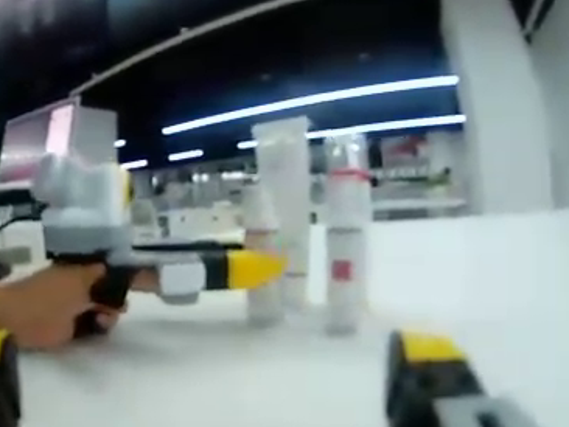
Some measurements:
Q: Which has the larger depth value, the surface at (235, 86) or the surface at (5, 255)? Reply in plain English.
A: The surface at (235, 86), by depth.
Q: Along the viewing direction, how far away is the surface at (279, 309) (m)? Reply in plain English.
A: Roughly 0.28 meters.
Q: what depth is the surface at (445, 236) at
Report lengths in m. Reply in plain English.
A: 0.68 meters, roughly.
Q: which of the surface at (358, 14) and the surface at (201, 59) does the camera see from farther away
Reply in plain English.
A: I think the surface at (201, 59).
